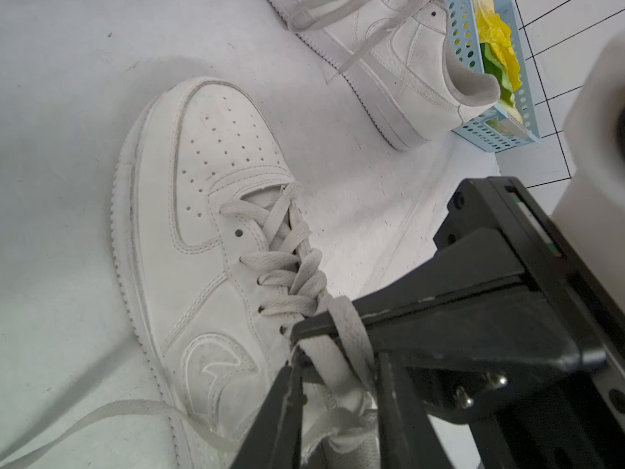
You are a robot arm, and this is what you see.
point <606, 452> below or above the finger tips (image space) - Below.
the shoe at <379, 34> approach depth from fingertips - 25.2 centimetres.
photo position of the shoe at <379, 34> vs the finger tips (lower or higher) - Higher.
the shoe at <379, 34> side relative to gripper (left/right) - Right.
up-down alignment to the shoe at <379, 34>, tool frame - Up by 8.2 centimetres.
